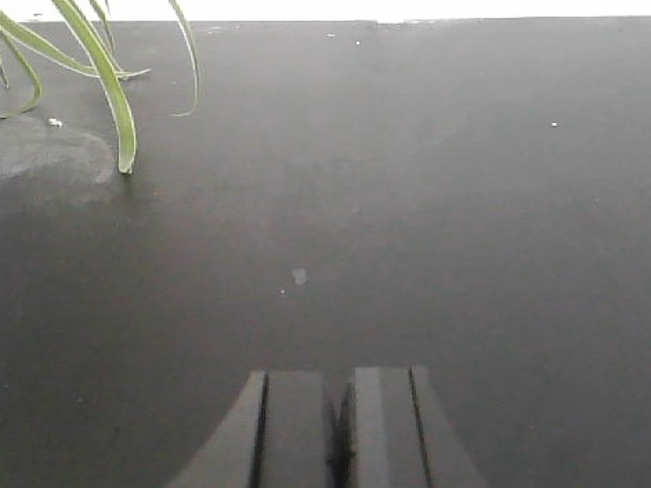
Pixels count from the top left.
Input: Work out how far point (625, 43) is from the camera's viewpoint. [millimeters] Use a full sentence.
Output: From the lens, point (625, 43) is about 682 millimeters away.
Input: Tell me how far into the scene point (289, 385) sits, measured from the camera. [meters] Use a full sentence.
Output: Point (289, 385) appears at a camera distance of 0.110 meters.
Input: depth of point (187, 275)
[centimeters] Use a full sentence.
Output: Along the camera's viewing axis, point (187, 275) is 38.2 centimeters out.
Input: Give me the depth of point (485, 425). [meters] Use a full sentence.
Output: The distance between the lens and point (485, 425) is 0.290 meters.
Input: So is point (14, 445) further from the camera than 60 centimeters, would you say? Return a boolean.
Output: false
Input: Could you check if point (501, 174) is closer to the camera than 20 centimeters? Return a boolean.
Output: false
